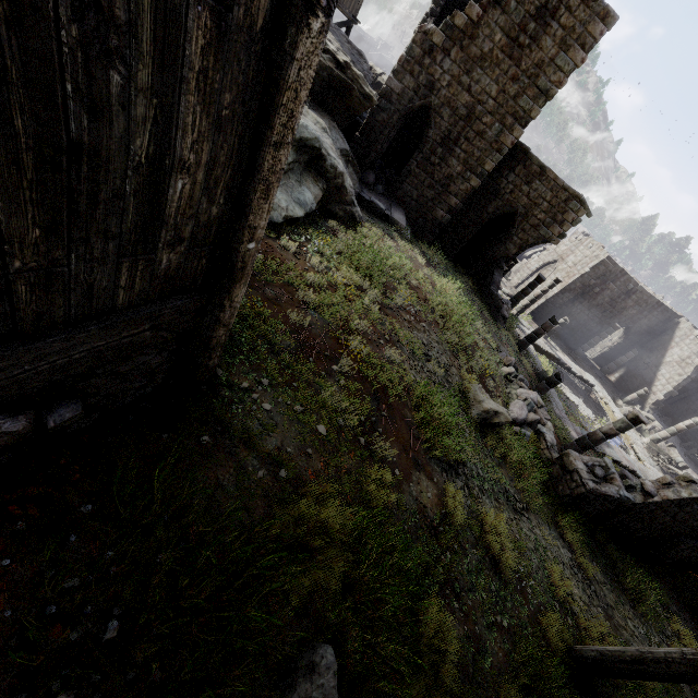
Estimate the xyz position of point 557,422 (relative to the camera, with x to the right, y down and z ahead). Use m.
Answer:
(9.92, 3.50, 16.58)

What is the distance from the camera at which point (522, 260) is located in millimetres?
33844

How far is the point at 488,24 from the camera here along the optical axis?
43.5ft

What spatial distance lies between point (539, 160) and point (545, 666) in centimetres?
1892

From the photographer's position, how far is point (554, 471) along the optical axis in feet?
36.7

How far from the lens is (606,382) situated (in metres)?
30.1

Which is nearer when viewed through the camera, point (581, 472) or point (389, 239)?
point (581, 472)

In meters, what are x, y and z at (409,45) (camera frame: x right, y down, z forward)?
(2.41, -12.07, 13.87)

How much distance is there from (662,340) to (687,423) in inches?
373

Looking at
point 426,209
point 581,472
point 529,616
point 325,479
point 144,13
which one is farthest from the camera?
point 426,209

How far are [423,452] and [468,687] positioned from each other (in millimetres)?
3150

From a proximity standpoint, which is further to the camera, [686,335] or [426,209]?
[686,335]

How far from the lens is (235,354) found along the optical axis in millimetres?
4422

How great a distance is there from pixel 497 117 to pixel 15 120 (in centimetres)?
1824

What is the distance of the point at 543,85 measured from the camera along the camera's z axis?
14.1 meters

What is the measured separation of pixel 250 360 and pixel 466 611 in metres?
5.04

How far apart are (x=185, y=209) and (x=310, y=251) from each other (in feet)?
21.5

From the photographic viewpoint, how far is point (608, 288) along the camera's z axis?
27.6 metres

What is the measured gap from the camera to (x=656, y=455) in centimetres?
2306

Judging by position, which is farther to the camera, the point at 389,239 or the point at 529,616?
the point at 389,239

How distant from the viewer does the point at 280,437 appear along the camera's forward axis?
13.5 ft

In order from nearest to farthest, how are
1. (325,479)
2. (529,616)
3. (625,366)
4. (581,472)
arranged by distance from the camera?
1. (325,479)
2. (529,616)
3. (581,472)
4. (625,366)

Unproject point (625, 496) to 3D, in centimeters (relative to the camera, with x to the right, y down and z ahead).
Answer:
(798, 426, 1007)
